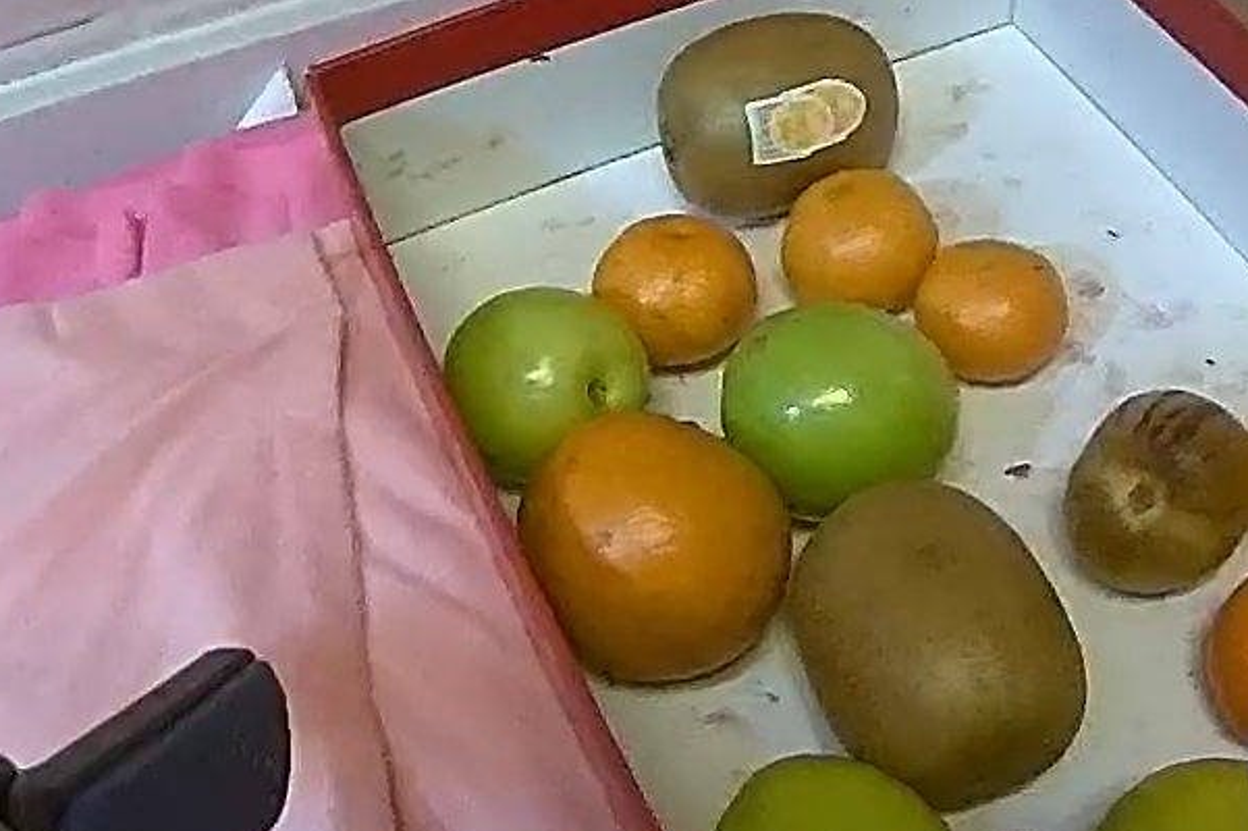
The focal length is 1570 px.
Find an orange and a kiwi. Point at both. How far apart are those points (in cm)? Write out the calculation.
Orange: at (653, 537), depth ≈ 30.2 cm
Kiwi: at (941, 649), depth ≈ 28.6 cm
Offset across the image ≈ 5.8 cm
Depth offset = 30.2 − 28.6 = 1.6 cm
Distance = √(offset across the image² + depth offset²) = √(5.8² + 1.6²) = 6.0 cm
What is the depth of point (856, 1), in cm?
45.8
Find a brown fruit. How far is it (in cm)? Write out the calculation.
Pixel: (1161, 489)
Opposite edges: (1102, 583), (1220, 405)
Size in the image = √((1220 − 1102)² + (583 − 405)²) = 214 px
True size ≈ 4.6 cm
Distance from the camera = focal length × true size / size in the image = 1570 × 4.6 / 214 = 33.7 cm
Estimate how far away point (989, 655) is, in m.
0.285
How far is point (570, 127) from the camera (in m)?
0.437
